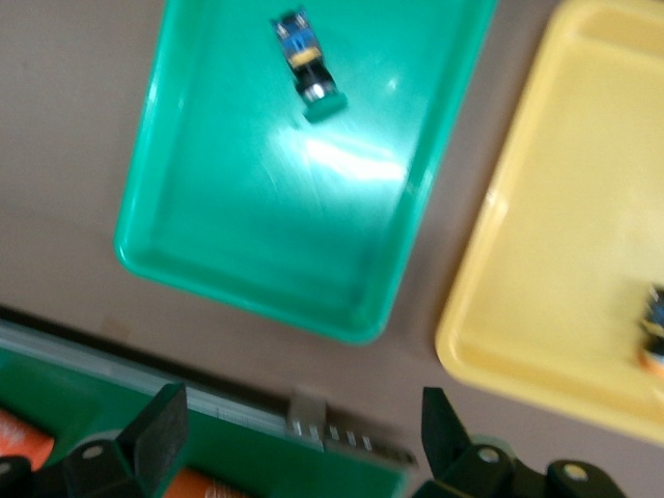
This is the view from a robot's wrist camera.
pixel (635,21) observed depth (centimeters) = 31.2
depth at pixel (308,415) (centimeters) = 35.9
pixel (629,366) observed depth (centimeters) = 37.3
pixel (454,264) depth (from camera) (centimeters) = 36.7
